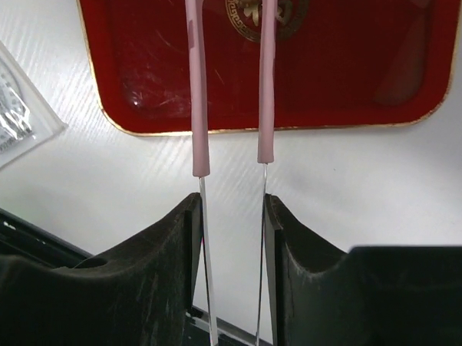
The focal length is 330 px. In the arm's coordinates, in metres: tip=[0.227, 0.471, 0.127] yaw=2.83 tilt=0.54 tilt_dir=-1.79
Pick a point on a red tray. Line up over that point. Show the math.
Red tray: pixel (366, 28)
Where the gripper would land: (249, 135)
Gap right in the picture ≈ 0.080 m
Gap up in the picture ≈ 0.077 m
Picture right, in the arm's axes = (cos(yaw), sin(yaw)) = (cos(2.83), sin(2.83)) = (-0.952, 0.307)
Picture up, in the arm's axes = (-sin(yaw), cos(yaw)) = (-0.307, -0.952)
Move = gap right × picture right + gap up × picture up = 0.080 × (-0.952, 0.307) + 0.077 × (-0.307, -0.952) = (-0.100, -0.049) m
Goal = tip + move = (0.227, 0.471) + (-0.100, -0.049) = (0.127, 0.422) m
Distance to move = √((-0.100)² + (-0.049)²) = 0.111 m
Lined up before the move (within 0.02 m)? 0.111 ≥ 0.02, so no
